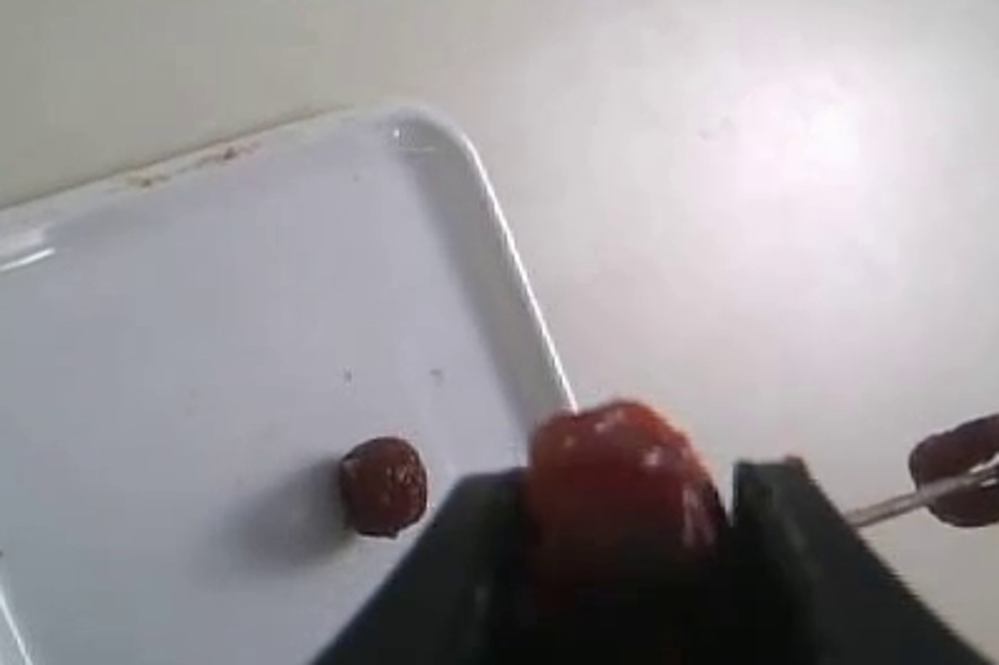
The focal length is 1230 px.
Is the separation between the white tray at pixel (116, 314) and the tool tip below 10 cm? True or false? False.
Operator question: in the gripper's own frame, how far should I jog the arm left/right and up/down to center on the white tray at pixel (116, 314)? Left 13.0 cm / down 6.2 cm.
